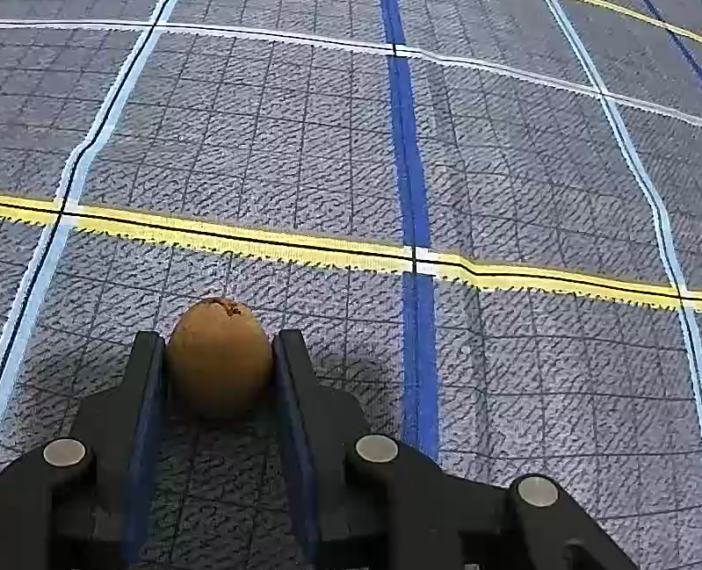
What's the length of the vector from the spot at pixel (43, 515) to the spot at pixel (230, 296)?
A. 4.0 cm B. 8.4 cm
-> B. 8.4 cm
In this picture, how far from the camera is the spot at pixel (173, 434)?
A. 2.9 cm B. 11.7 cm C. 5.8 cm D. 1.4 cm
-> B. 11.7 cm
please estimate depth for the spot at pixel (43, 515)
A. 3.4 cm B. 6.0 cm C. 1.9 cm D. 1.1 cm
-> B. 6.0 cm
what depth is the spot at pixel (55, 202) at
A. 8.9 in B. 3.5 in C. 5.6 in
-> C. 5.6 in
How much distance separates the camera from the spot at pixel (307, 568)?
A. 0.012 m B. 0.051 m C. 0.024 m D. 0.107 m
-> D. 0.107 m
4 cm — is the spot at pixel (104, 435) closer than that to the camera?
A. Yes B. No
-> B. No
